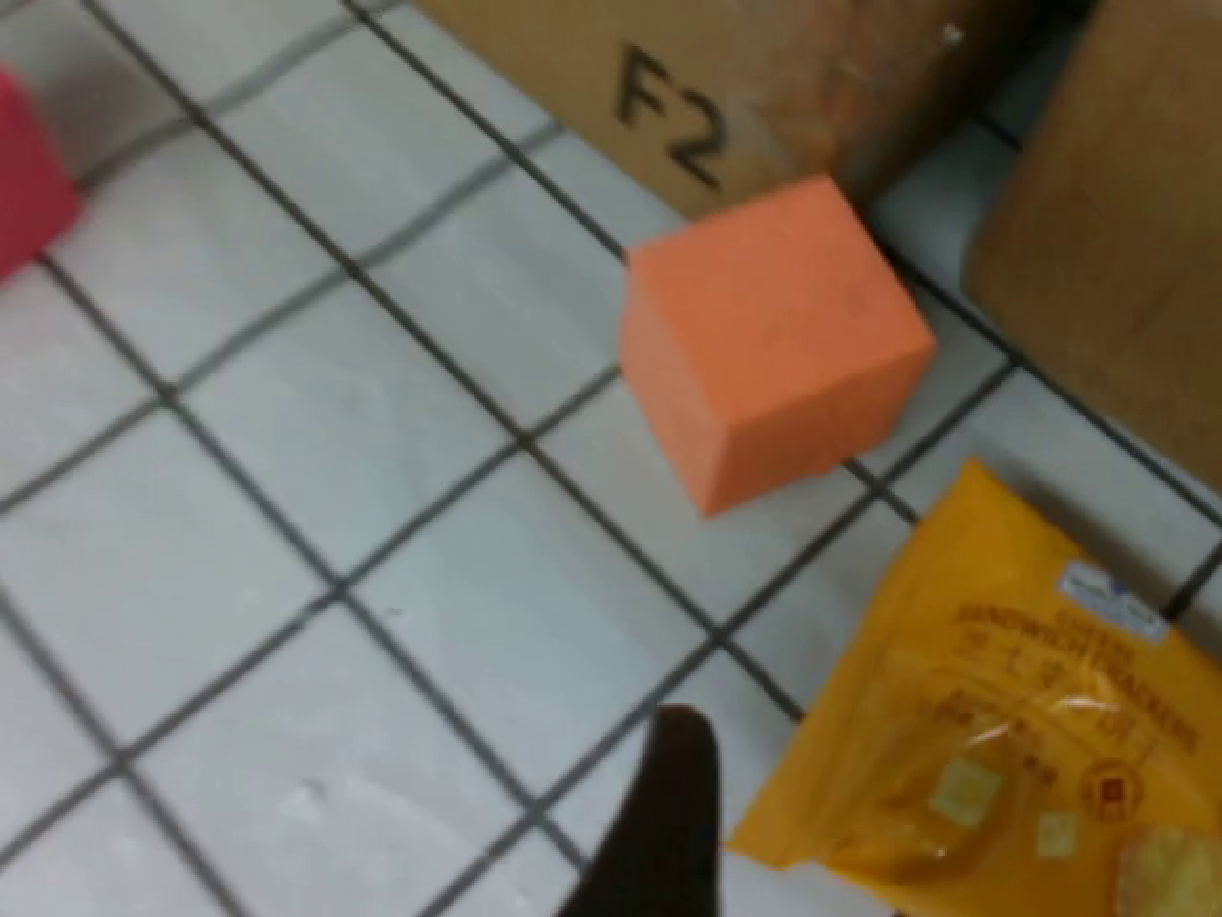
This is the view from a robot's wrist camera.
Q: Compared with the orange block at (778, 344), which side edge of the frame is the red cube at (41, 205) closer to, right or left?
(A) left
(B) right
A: A
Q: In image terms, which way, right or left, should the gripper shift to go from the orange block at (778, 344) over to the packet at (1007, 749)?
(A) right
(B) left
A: A
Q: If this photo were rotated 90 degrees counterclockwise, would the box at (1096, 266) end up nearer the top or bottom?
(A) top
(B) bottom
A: A
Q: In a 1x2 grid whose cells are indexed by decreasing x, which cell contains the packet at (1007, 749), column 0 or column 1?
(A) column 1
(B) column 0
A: B
